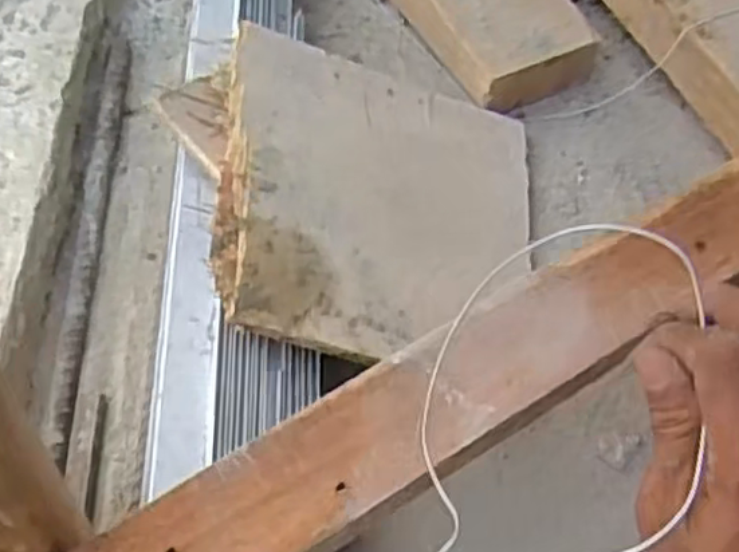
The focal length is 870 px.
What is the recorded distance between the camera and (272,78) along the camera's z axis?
0.631m

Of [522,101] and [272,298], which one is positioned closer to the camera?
[272,298]

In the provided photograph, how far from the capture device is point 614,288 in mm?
493

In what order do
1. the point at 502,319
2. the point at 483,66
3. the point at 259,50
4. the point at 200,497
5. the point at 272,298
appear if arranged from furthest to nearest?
the point at 483,66 > the point at 259,50 > the point at 272,298 > the point at 502,319 > the point at 200,497

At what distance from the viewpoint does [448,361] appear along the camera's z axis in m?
0.475

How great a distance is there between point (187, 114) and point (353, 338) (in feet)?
0.646

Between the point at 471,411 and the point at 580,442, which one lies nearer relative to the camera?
the point at 471,411

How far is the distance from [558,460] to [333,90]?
0.311 metres

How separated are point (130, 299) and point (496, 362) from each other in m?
0.303

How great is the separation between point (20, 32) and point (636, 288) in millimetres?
559

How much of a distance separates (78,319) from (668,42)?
50.7 centimetres

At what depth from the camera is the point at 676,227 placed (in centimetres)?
52.3

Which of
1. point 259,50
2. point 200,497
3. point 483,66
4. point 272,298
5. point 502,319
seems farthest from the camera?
point 483,66

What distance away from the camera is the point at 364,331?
0.555m

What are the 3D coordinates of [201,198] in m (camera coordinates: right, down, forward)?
(-0.111, -0.051, 0.575)

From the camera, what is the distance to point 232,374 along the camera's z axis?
0.529 m

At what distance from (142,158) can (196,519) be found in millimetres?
388

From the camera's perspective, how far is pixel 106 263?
66.5cm

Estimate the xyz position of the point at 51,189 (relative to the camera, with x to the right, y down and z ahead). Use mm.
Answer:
(-237, -65, 648)

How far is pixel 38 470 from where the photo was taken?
381 millimetres

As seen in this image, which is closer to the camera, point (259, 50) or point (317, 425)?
point (317, 425)

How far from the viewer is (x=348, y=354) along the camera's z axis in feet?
1.790

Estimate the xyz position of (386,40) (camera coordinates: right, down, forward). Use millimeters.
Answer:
(16, -214, 798)
